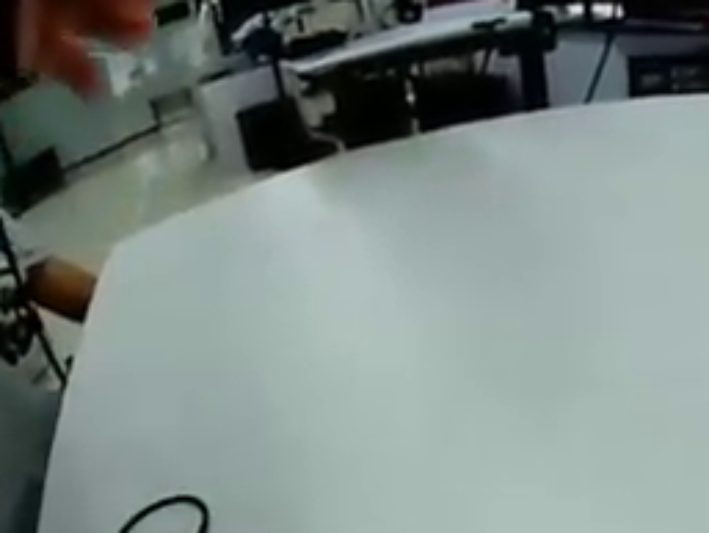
distance camera pixel (539, 156)

479mm from the camera.

Please tell me the depth of pixel (572, 338) as seen from the camera.

Roughly 230mm from the viewpoint.

How much further from the lens than pixel (260, 1) is pixel (233, 153)?

by 521mm

Given pixel (136, 216) and pixel (86, 346), return the one farther from the camera.

Pixel (136, 216) is more distant.

I want to know how far pixel (699, 440) is from the camera.

Maybe 162mm.

